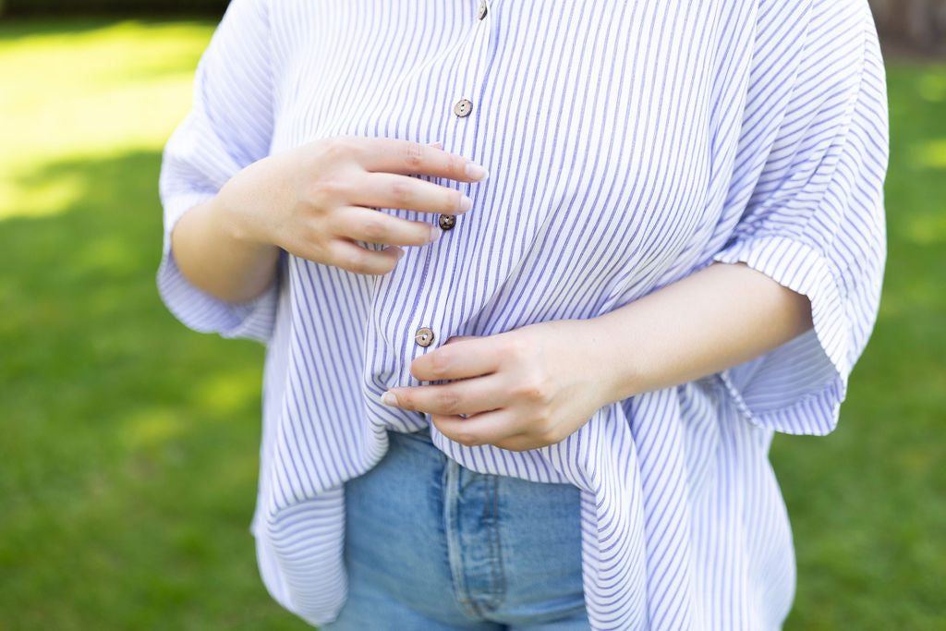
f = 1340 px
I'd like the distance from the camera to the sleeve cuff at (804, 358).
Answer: Around 104.5 cm.
